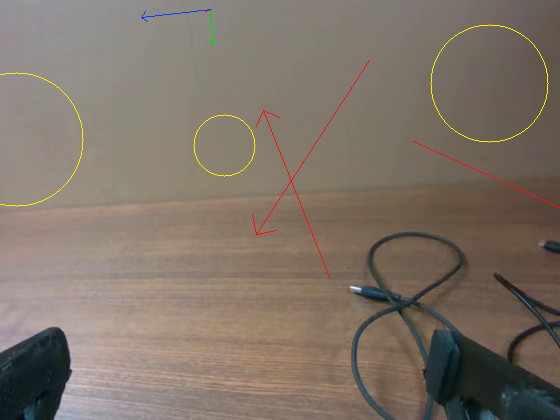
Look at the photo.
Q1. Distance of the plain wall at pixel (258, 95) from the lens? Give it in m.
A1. About 0.574 metres

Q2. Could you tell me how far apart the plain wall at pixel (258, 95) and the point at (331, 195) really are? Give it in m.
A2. About 0.195 metres

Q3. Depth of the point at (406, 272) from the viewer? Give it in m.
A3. About 0.416 metres

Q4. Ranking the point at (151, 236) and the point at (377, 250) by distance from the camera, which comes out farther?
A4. The point at (151, 236)

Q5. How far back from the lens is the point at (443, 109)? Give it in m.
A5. About 0.556 metres

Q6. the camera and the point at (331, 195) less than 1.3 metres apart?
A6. Yep

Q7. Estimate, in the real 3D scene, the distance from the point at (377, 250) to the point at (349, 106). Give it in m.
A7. About 0.228 metres

